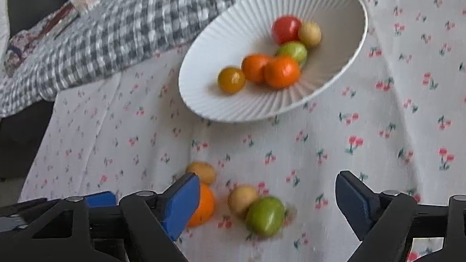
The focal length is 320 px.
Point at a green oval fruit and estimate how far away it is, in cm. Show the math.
Location: (264, 220)
Edges: (256, 234), (275, 197)
Apparent size = sqrt((275 - 256)^2 + (234 - 197)^2) = 42 px
Real size ≈ 3.2 cm
Distance from the camera = focal length * real size / apparent size = 320 * 3.2 / 42 = 24.4 cm
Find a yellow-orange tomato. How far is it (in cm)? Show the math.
Location: (281, 72)
Edges: (264, 76), (299, 67)
Apparent size = sqrt((299 - 264)^2 + (76 - 67)^2) = 36 px
Real size ≈ 3.5 cm
Distance from the camera = focal length * real size / apparent size = 320 * 3.5 / 36 = 31.1 cm
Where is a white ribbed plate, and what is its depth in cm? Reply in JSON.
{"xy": [240, 33], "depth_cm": 40.1}
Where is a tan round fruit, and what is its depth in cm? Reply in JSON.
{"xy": [245, 194], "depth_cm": 25.2}
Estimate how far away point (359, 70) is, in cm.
31.3
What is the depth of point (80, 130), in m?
0.46
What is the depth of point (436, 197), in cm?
20.2
